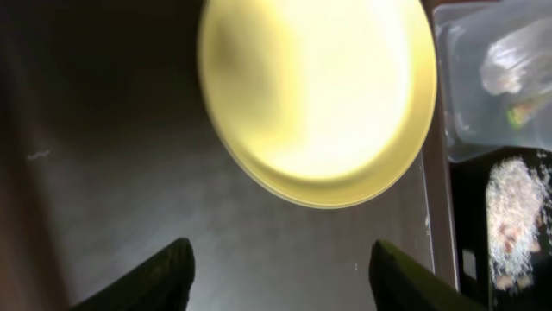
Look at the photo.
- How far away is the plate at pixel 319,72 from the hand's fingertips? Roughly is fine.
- 0.15 m
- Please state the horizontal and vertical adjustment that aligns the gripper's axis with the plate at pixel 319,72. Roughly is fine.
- 0.03 m right and 0.04 m up
